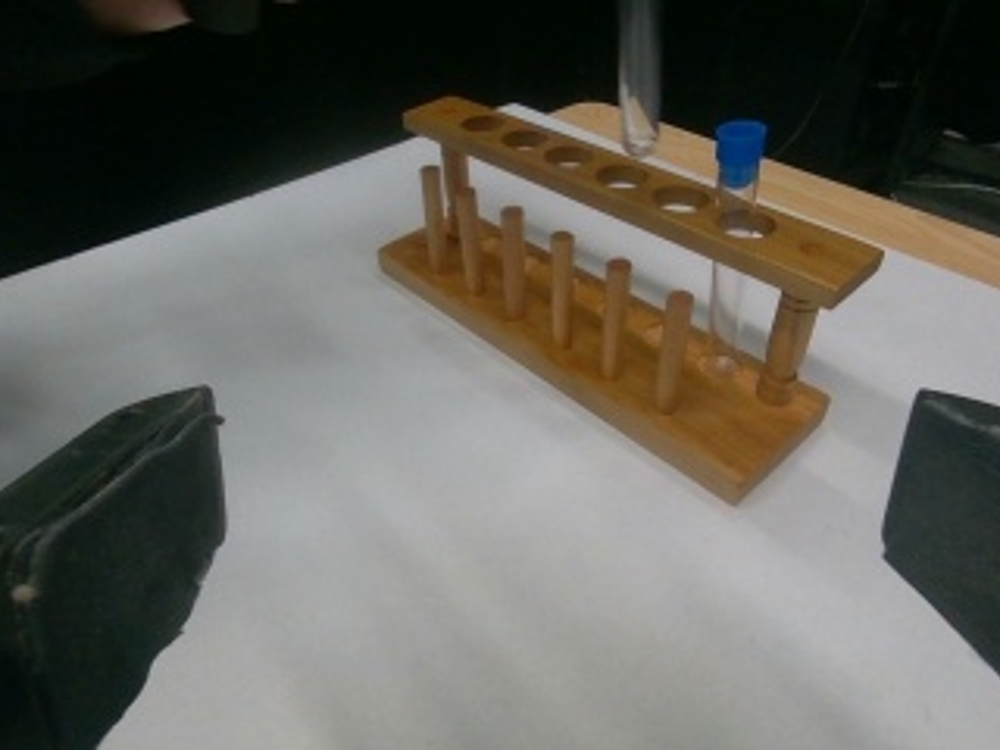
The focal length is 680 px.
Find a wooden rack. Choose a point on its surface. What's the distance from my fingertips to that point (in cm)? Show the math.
Where the fingertips would meet: pixel (536, 413), depth: about 11.2 cm
Wooden rack: pixel (614, 348), depth: about 28.9 cm
Ahead = object depth - fingertip depth = 28.9 - 11.2 = 17.7 cm
Right of the fingertips: about 4.7 cm
Down from the fingertips: about -1.7 cm
Straight-line distance = sqrt(ahead^2 + right^2 + down^2) = sqrt(17.7^2 + 4.7^2 + (-1.7)^2) = 18.4 cm
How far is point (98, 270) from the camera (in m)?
0.424
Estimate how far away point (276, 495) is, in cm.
27.9
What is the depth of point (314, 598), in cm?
24.3
